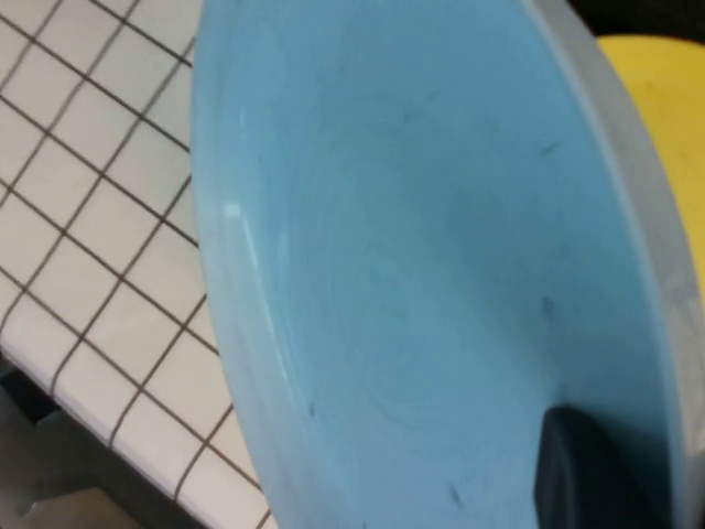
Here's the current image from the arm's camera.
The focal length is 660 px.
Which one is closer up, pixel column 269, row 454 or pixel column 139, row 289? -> Pixel column 269, row 454 sits closer.
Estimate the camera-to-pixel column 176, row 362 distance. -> Pixel column 176, row 362 sits about 15.6 in away.
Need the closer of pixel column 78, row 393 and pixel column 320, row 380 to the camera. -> Closer: pixel column 320, row 380
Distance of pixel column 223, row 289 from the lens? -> It's roughly 9.9 in from the lens.
